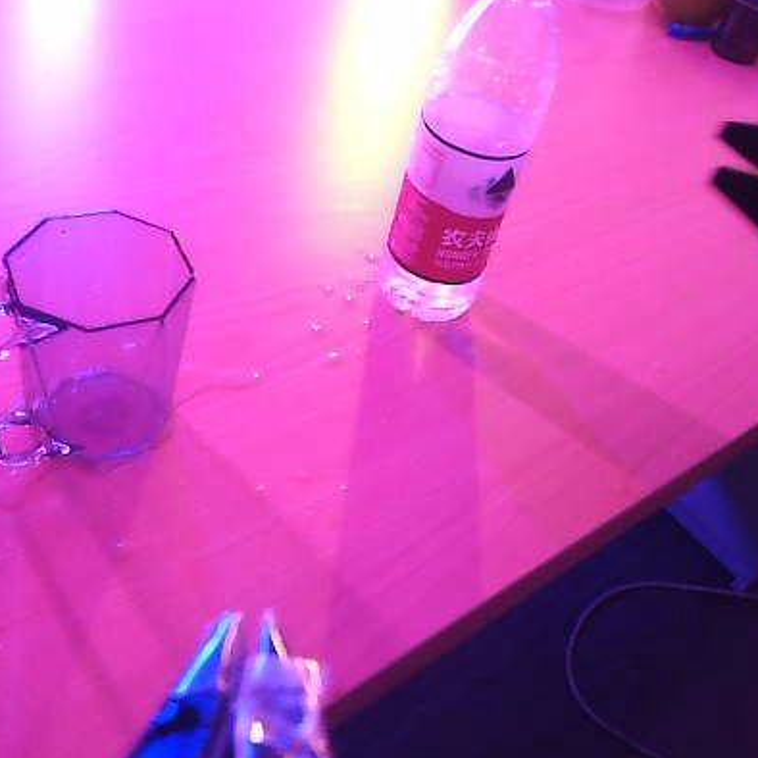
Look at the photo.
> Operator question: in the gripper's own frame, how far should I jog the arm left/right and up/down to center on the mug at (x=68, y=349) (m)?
left: 0.105 / down: 0.116
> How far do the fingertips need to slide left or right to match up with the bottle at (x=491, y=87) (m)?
right: 0.088
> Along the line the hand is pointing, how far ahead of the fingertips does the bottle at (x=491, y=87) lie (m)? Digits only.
0.393
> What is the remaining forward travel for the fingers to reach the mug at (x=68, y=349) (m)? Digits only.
0.246
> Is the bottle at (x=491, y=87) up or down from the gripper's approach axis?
down
